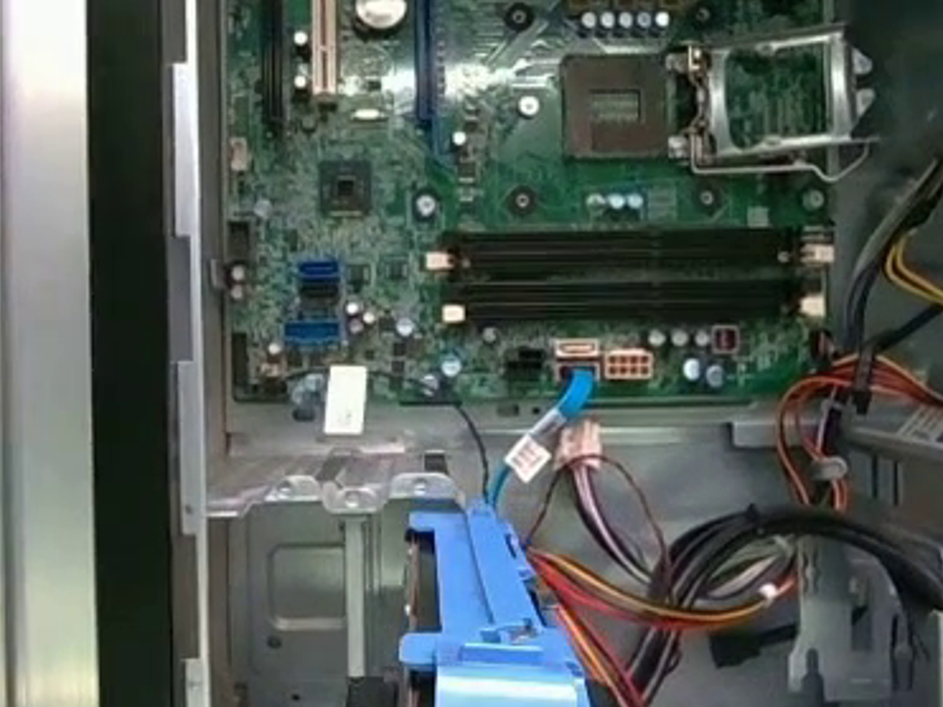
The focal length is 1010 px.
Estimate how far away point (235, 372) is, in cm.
40.4
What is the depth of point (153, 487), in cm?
25.0
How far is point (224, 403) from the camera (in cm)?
40.6
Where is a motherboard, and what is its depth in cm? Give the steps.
Pixel: (522, 90)
Endpoints: (227, 102), (837, 102)
Apparent size = 837 - 227 = 610 px
Actual size ~ 24.3 cm
Depth = focal length * actual size / apparent size = 1010 * 24.3 / 610 = 40.2 cm
